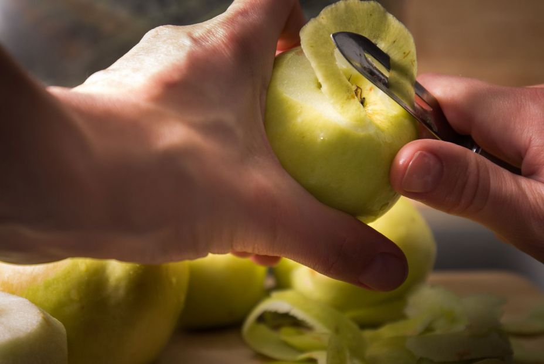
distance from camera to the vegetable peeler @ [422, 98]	424mm
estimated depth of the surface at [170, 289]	447mm
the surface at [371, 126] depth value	379mm
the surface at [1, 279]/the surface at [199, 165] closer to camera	The surface at [199, 165]
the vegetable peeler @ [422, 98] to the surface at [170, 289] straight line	144mm
